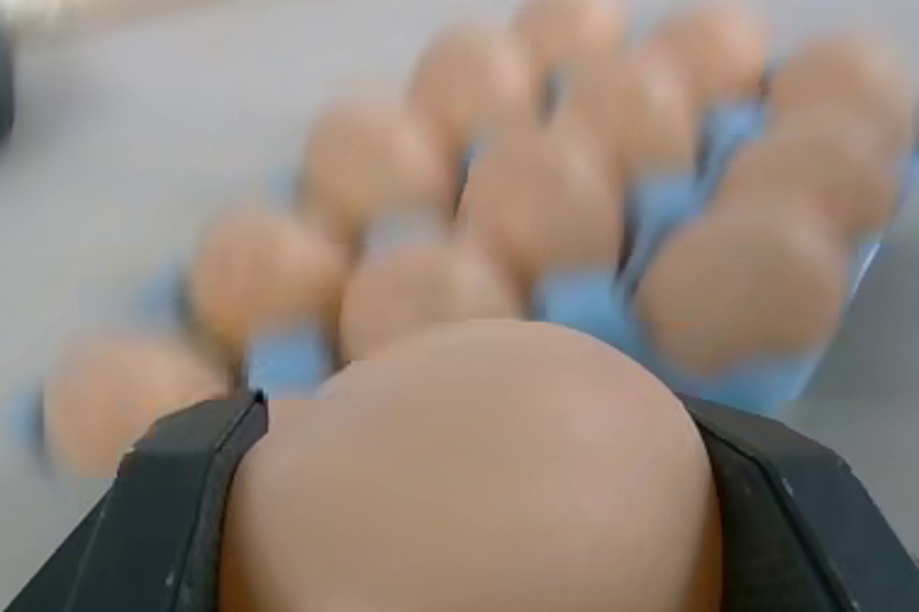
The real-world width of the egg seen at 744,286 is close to 1.8 in.
